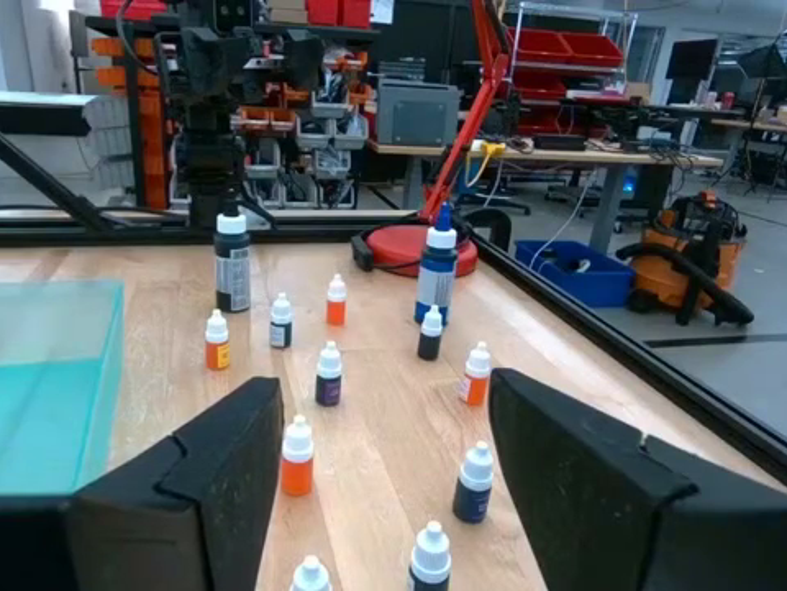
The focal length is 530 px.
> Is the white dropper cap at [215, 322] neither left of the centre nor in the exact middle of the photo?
No.
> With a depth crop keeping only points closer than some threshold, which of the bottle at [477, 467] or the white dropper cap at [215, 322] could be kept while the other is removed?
The bottle.
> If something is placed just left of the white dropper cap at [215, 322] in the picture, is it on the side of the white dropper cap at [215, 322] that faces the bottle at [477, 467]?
No.
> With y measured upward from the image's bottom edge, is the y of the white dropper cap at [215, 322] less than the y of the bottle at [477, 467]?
No.
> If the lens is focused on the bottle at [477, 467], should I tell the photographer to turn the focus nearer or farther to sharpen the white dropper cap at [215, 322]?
Farther.
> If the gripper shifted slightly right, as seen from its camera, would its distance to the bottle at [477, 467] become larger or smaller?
Smaller.
